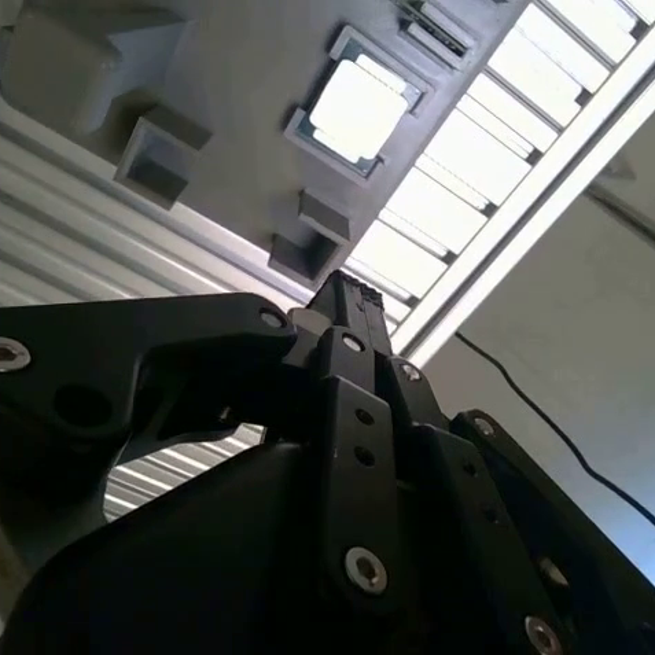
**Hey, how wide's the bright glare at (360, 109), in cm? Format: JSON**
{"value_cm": 4.2}

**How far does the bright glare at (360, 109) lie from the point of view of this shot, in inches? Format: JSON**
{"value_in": 11.3}

